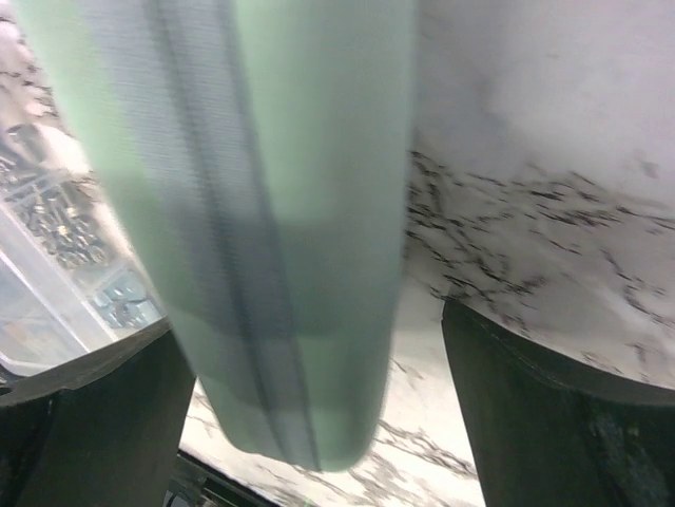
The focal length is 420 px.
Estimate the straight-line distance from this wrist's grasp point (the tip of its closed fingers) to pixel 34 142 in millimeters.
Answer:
160

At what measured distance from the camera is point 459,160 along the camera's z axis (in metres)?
0.117

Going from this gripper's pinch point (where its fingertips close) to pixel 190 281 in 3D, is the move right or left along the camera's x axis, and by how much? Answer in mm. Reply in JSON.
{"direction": "left", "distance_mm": 30}

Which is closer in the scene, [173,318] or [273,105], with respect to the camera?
[273,105]

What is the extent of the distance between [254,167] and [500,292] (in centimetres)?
9.5

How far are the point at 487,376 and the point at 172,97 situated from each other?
9.3 cm

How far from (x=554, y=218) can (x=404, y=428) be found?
13.8cm

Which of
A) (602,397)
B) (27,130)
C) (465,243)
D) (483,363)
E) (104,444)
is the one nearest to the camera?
(602,397)

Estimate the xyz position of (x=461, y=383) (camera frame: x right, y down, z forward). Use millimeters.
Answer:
(37, 39, 126)

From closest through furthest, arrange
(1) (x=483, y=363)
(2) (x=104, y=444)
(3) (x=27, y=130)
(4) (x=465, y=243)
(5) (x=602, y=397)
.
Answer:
(5) (x=602, y=397) → (2) (x=104, y=444) → (1) (x=483, y=363) → (4) (x=465, y=243) → (3) (x=27, y=130)

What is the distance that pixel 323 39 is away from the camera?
0.071 m

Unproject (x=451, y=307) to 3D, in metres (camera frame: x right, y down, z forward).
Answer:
(0.037, 0.017, 0.136)

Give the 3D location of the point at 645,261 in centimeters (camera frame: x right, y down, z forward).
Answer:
(8.4, 0.2, 11.2)

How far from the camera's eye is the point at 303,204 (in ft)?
0.282

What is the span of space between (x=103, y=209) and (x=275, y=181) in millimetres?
156

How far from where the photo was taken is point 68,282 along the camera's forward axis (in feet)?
0.833

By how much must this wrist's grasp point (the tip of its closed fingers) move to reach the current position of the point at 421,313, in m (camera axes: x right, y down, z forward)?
(0.037, 0.002, 0.008)

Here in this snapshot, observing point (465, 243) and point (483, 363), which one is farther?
point (465, 243)

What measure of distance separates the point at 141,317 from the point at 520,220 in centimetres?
22.1

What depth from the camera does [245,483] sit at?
0.364 metres

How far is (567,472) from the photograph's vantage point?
68 millimetres

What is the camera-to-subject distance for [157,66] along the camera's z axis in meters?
0.070

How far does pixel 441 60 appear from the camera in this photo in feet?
0.339

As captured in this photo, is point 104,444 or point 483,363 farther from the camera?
point 483,363

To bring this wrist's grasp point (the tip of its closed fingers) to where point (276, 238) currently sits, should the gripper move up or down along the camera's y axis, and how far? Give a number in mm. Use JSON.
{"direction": "up", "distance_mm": 23}

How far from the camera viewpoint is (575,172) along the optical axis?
4.19 inches

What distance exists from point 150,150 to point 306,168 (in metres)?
0.030
